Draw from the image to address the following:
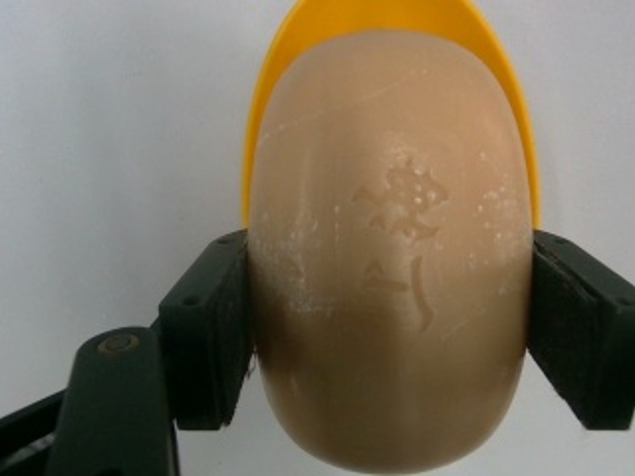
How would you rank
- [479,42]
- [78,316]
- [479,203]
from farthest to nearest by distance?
[78,316]
[479,42]
[479,203]

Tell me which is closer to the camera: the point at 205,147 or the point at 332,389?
the point at 332,389

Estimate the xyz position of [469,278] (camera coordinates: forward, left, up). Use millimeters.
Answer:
(72, -26, -7)

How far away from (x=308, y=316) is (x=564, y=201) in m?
0.13

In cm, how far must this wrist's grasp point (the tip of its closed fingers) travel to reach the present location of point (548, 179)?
8.7

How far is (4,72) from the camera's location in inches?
6.05

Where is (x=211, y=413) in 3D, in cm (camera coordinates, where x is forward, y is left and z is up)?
(7.3, 1.7, -2.9)

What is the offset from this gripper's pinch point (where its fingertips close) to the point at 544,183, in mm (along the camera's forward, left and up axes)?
(44, -67, 29)

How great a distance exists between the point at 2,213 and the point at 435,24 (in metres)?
0.17

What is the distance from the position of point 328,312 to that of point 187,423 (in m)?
0.03

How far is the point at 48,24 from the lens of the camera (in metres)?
0.15

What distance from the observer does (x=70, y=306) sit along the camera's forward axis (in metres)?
0.17

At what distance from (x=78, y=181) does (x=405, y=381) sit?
13.9 cm

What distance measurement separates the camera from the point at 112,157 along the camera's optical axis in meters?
0.16

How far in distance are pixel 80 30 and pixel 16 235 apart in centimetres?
7.6

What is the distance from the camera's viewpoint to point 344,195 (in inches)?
2.78

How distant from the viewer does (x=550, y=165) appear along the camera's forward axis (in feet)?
0.50

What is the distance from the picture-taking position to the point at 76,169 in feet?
0.52

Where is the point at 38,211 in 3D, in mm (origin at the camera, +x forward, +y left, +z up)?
(162, 99, 10)

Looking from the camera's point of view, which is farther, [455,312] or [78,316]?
[78,316]

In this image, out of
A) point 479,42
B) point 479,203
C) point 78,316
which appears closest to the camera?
point 479,203

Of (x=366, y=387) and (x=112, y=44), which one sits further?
(x=112, y=44)

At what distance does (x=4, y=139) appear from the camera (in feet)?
0.52

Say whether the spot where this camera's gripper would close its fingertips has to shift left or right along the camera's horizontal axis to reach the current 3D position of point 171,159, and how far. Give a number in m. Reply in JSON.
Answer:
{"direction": "left", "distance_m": 0.069}

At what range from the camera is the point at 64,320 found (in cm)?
16.8

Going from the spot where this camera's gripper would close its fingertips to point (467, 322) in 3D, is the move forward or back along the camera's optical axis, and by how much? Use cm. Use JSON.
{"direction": "back", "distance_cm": 3.8}
